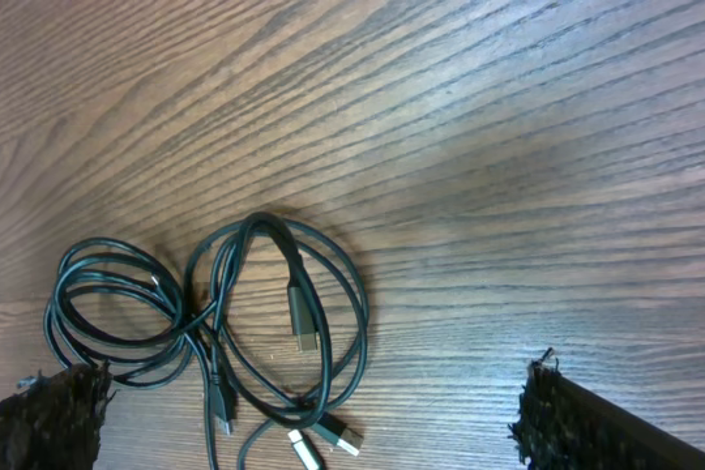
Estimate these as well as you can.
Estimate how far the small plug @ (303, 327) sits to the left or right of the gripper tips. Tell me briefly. About 0.4 inches to the left, I think.
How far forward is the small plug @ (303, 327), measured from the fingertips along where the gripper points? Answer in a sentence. It's 4.9 inches.
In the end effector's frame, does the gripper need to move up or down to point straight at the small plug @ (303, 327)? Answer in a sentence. The gripper should go down.
